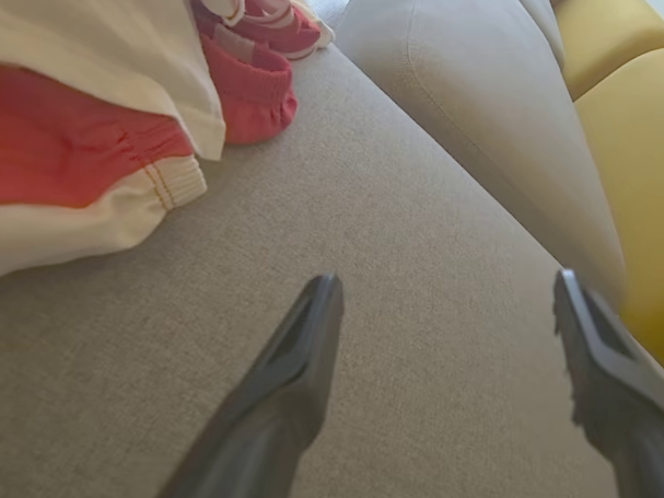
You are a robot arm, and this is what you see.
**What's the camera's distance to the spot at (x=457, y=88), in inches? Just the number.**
26.0

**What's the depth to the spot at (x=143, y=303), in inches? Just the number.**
7.8

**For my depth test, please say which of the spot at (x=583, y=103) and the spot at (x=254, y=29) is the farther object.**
spot at (x=583, y=103)

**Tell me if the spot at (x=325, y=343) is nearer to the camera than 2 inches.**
No

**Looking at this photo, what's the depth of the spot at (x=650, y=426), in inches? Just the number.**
2.5

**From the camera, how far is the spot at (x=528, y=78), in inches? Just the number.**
38.5

